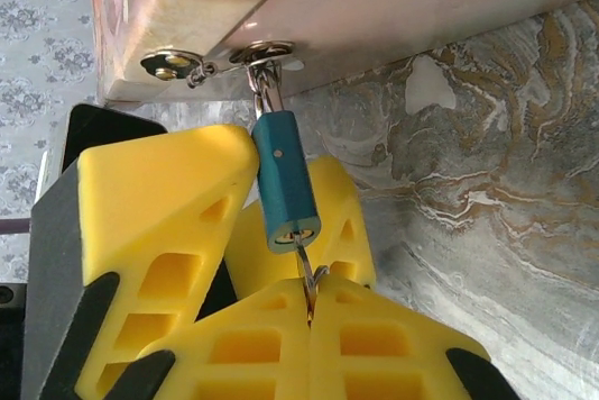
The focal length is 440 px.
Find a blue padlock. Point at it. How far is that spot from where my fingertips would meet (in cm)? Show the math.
Where the fingertips would meet: at (309, 301), depth: about 9.3 cm
Blue padlock: at (284, 179), depth: about 8.6 cm
Forward = object depth - fingertip depth = 8.6 - 9.3 = -0.7 cm
Right of the fingertips: about -0.5 cm
Down from the fingertips: about -2.7 cm
Distance = sqrt(forward^2 + right^2 + down^2) = sqrt((-0.7)^2 + (-0.5)^2 + (-2.7)^2) = 2.8 cm
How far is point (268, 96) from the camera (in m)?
0.096
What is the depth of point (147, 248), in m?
0.083
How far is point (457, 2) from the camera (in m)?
0.088
